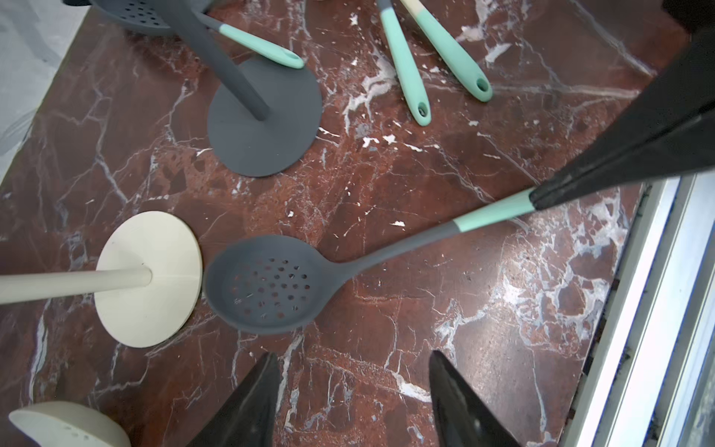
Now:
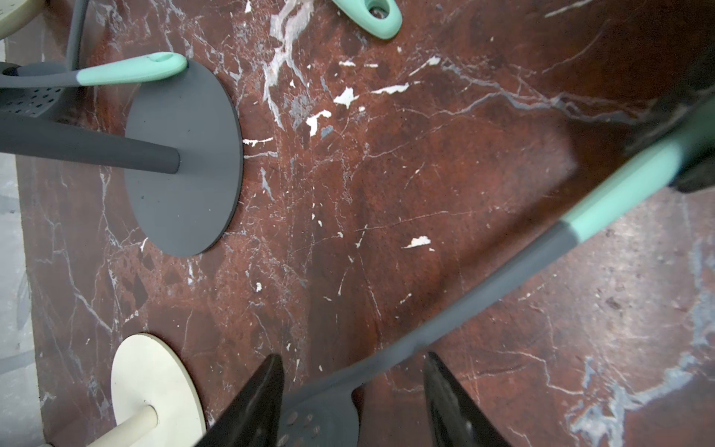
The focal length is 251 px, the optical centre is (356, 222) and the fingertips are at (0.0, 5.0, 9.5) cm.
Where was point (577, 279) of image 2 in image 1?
[459, 264]
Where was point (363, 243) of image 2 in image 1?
[369, 213]
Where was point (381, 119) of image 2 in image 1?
[403, 158]
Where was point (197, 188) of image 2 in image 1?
[272, 137]
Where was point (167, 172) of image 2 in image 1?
[255, 117]
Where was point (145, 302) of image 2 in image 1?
[180, 191]
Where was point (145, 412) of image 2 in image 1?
[140, 272]
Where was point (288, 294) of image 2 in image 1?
[310, 225]
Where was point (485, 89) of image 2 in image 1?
[452, 170]
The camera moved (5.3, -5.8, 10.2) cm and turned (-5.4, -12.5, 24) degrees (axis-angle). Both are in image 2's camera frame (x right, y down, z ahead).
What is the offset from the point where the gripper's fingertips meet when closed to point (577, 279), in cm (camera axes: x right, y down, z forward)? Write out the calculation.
Match in image 1: (459, 264)
Lens distortion: small
With the camera's turn undone = (459, 264) rotated by (5.4, 12.5, -24) degrees = (533, 181)
Shift in y = 181 - 279 = -98 px
Pixels from centre = 181 - 222 = -41 px
Depth = (focal length * move down - pixels from centre * move ahead) / shift = (251 * (-5.8) - (-41) * 10.2) / (-98) = (-1455.8 - (-418.2)) / (-98) = -1037.6 / (-98) = 10.6 cm
Right of the camera = (x - centre x) * depth / focal length = (577 - 356) * 10.6 / 251 = 9.3 cm
Down from the camera = (y - centre y) * depth / focal length = (279 - 222) * 10.6 / 251 = 2.4 cm
Offset = (right, down, depth) - fingertips = (9.3, 2.4, 10.6) - (0.0, 5.0, 9.5) = (9.3, -2.6, 1.1) cm
Would closing now pinch that exact spot? no
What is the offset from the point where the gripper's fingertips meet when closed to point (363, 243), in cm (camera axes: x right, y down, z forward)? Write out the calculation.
Match in image 1: (369, 213)
Lens distortion: small
With the camera's turn undone = (369, 213) rotated by (5.4, 12.5, -24) degrees = (414, 173)
Shift in y = 173 - 243 = -70 px
Pixels from centre = 173 - 222 = -49 px
Depth = (focal length * move down - pixels from centre * move ahead) / shift = (251 * (-5.8) - (-49) * 10.2) / (-70) = (-1455.8 - (-499.8)) / (-70) = -956 / (-70) = 13.7 cm
Right of the camera = (x - centre x) * depth / focal length = (363 - 356) * 13.7 / 251 = 0.4 cm
Down from the camera = (y - centre y) * depth / focal length = (243 - 222) * 13.7 / 251 = 1.1 cm
Offset = (right, down, depth) - fingertips = (0.4, 1.1, 13.7) - (0.0, 5.0, 9.5) = (0.4, -3.9, 4.2) cm
Would closing now pinch that exact spot? no
